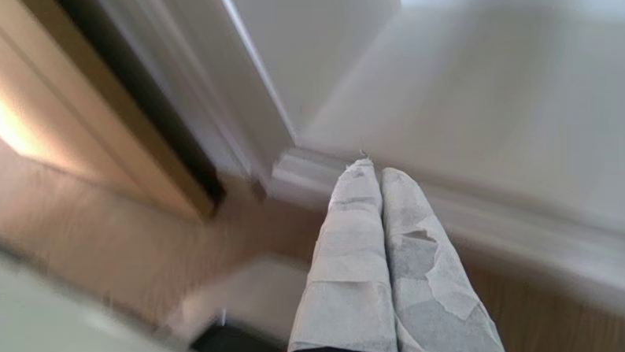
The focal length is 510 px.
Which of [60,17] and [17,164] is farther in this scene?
[17,164]

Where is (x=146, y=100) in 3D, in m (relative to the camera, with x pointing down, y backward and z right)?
(-0.148, -1.027, -0.328)

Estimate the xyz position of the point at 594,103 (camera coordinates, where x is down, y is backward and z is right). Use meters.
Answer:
(-0.128, -0.889, 0.501)

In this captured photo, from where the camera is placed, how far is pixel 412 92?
1076mm

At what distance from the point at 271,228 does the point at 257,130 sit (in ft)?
0.691

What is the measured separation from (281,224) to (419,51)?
486 millimetres

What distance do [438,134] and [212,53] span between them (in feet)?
1.468

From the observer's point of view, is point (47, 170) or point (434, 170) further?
point (47, 170)

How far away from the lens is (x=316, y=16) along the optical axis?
103.8 cm

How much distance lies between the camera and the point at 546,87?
949 millimetres

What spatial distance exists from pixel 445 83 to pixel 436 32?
0.156m

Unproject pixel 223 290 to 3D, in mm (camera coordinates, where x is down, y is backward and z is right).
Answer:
(174, -764, -134)

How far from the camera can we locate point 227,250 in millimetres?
1085

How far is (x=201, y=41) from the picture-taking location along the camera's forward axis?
34.04 inches

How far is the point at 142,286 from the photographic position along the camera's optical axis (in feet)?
3.668

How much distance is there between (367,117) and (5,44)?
67.8cm

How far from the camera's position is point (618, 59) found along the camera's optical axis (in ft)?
3.008

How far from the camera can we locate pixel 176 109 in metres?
1.008

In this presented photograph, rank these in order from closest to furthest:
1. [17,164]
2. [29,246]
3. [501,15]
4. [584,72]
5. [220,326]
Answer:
[220,326] → [584,72] → [501,15] → [29,246] → [17,164]

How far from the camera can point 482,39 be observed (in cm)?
107.6

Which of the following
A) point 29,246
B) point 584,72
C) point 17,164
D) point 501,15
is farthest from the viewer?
point 17,164

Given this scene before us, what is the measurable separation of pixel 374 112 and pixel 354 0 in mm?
247

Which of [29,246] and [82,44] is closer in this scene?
[82,44]
